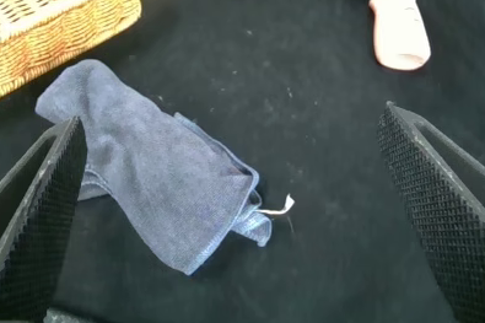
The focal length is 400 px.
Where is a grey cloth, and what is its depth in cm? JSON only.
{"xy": [181, 186], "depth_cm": 26.6}
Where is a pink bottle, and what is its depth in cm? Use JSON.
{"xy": [402, 50], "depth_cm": 39.5}
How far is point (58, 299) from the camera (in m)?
0.263
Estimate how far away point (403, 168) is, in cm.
10.8
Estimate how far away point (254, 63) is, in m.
0.388
